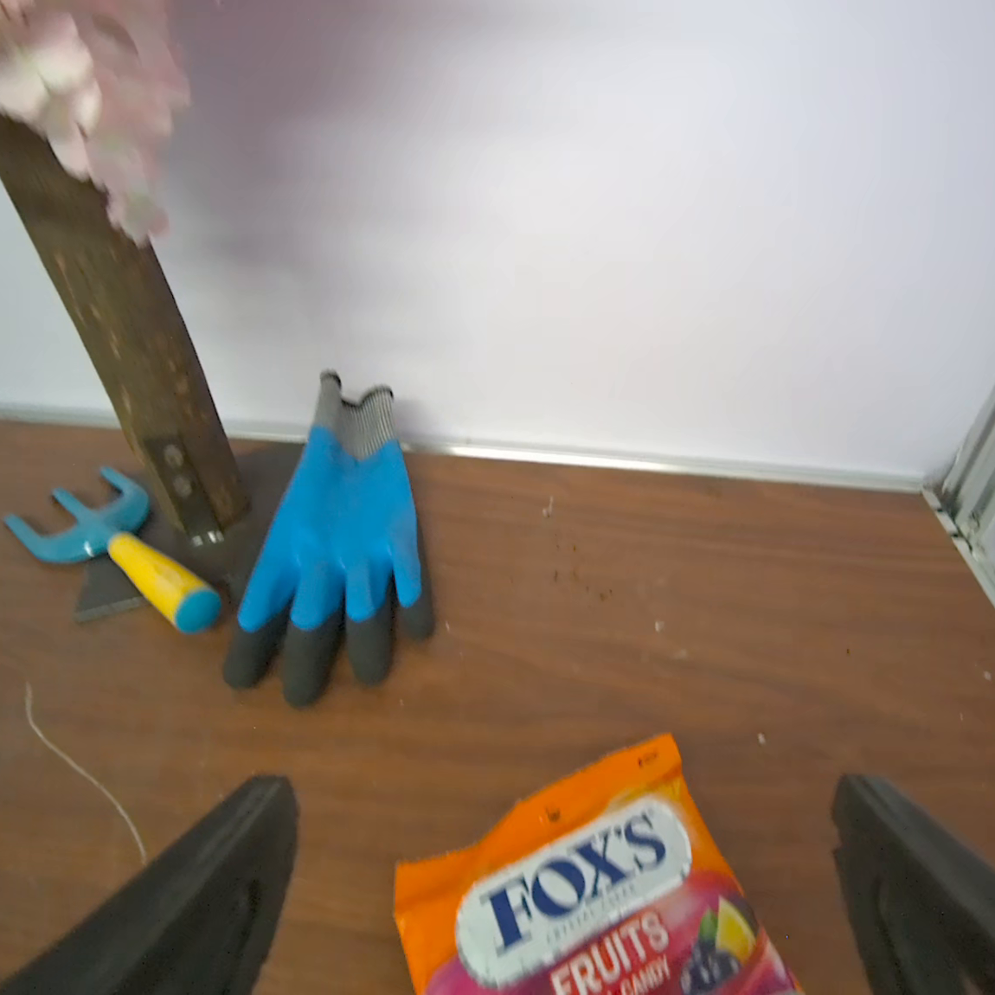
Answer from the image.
- the brown trunk offset left or right of the gripper: Left by 235 mm
- Wrist-cam up/down from the gripper axis toward the brown trunk: Up
- the yellow handle forward distance from tips along the tool axis: 220 mm
- lateral correction for the orange bag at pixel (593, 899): Right by 19 mm
- the orange bag offset from the fingertips along pointing direction: 74 mm
